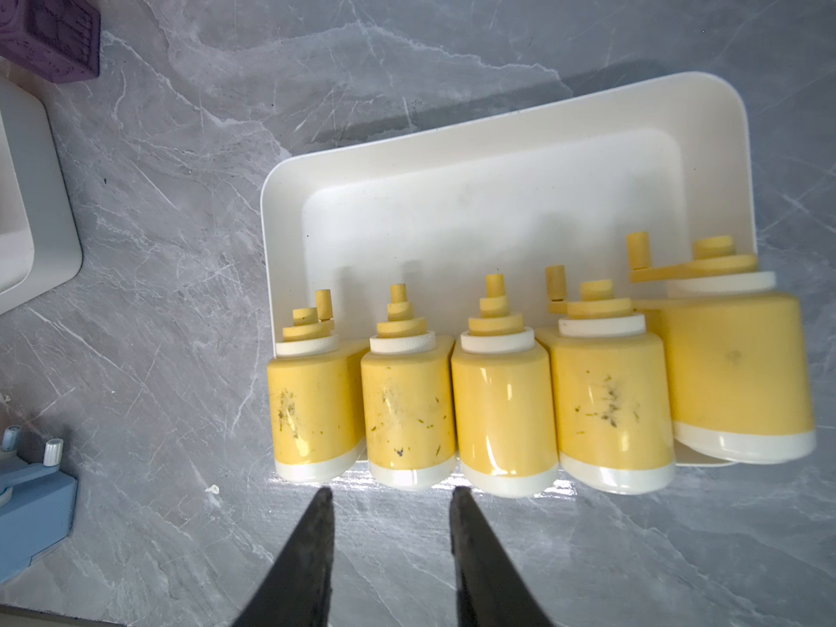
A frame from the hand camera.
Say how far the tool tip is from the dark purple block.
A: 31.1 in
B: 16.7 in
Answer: B: 16.7 in
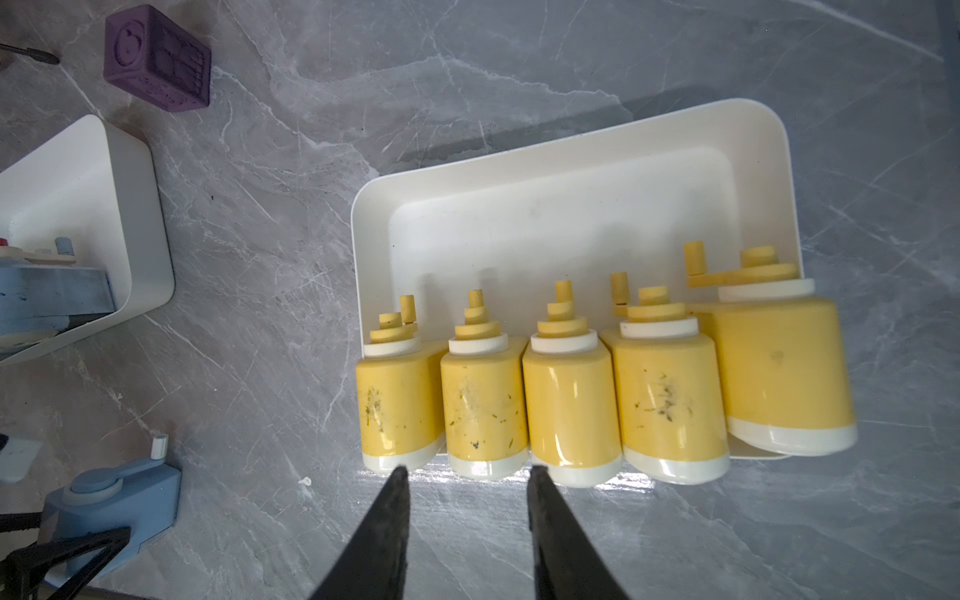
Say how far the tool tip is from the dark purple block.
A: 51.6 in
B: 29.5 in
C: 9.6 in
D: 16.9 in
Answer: D: 16.9 in
